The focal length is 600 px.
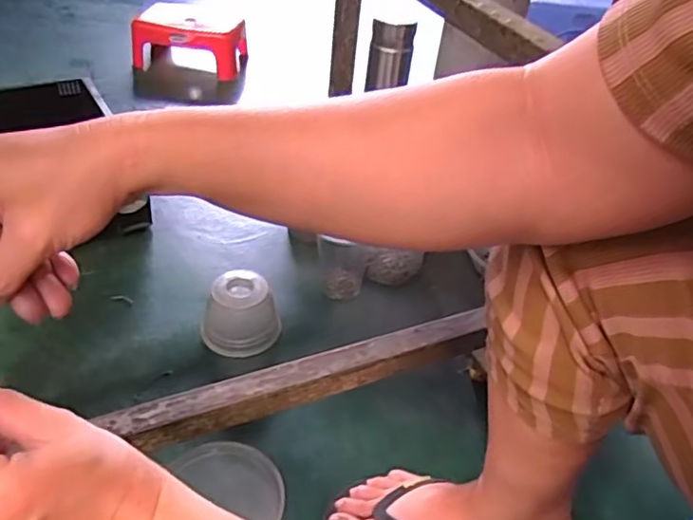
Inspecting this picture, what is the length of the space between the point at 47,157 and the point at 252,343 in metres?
0.50

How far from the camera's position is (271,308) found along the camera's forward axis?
0.75 metres

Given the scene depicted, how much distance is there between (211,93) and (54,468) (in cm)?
128.5

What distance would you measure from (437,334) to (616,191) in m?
0.34

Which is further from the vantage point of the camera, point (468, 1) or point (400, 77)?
point (400, 77)

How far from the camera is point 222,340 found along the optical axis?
75.3cm

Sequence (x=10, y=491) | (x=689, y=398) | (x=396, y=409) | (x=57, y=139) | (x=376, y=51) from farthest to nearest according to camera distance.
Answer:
(x=376, y=51) → (x=396, y=409) → (x=689, y=398) → (x=57, y=139) → (x=10, y=491)

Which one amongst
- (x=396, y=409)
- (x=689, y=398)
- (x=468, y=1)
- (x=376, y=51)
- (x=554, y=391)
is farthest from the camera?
(x=376, y=51)

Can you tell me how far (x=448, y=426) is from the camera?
0.72m

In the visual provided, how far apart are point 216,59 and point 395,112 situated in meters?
1.20

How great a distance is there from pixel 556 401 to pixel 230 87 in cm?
125.4

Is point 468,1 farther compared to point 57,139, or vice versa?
point 468,1

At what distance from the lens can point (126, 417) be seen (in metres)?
0.49

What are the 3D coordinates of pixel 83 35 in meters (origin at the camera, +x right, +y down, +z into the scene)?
(-0.684, -0.583, 1.546)

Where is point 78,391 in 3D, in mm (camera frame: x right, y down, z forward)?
(-311, 152, 690)

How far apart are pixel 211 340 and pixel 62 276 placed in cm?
44.5

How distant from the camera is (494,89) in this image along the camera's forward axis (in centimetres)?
28.6

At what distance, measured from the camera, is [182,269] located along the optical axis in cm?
86.7

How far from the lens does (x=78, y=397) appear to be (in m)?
0.68

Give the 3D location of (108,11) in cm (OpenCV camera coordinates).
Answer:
(-68.3, -71.3, 170.9)

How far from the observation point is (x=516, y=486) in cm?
48.2

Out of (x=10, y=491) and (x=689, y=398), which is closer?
(x=10, y=491)

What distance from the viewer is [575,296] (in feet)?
1.10
